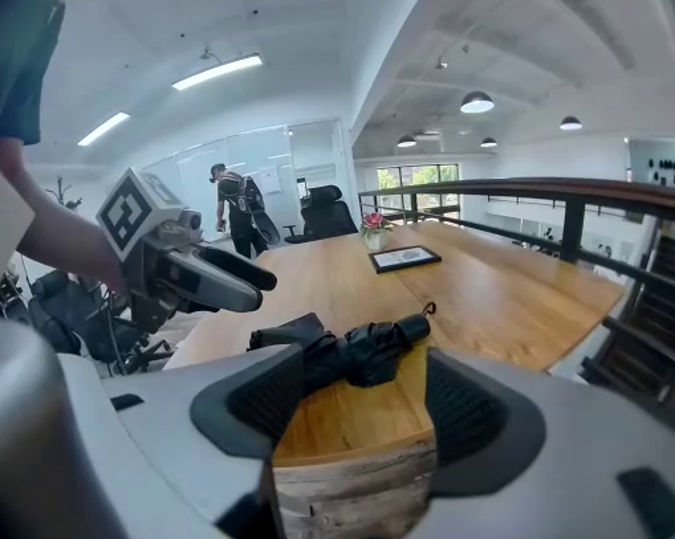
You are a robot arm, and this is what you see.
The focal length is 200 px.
(1) How far off is the umbrella seen at x=362, y=351 from whoever took this picture?
[A] 0.86 m
[B] 0.37 m
[C] 0.24 m
[D] 0.56 m
Solution: C
(2) How far does the umbrella seen at x=362, y=351 sit from the spot at x=480, y=213?
[A] 14.30 m
[B] 7.40 m
Solution: B
(3) For this image, determine the depth of the spot at x=344, y=72.
[A] 0.37 m
[B] 2.53 m
[C] 0.70 m
[D] 1.33 m
Solution: B
(4) What's the camera depth reading for the spot at x=503, y=98?
[A] 2.90 m
[B] 5.08 m
Solution: A
(5) In terms of distance to the camera, which is greater: the spot at x=344, y=109 or the spot at x=443, y=354?
[A] the spot at x=344, y=109
[B] the spot at x=443, y=354
Solution: A
(6) For this image, determine the depth of the spot at x=243, y=159.
[A] 0.83 m
[B] 3.15 m
[C] 0.43 m
[D] 1.62 m
Solution: B
(7) Tell me if the spot at x=403, y=170 is nearer to the camera than 12 m.
[A] Yes
[B] No
Solution: A
